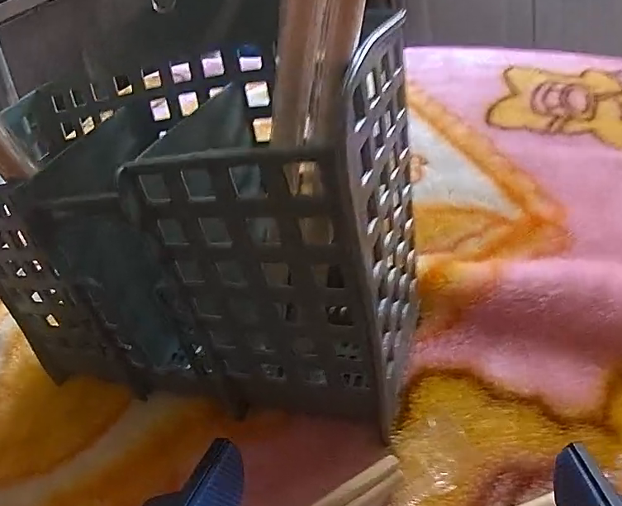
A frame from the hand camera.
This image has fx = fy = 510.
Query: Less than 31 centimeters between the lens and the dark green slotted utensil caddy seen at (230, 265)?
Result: yes
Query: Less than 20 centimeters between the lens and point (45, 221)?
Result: yes
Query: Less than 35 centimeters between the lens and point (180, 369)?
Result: yes
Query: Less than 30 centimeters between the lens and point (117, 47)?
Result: yes
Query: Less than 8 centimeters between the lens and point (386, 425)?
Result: no
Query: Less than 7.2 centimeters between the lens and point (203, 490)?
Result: no
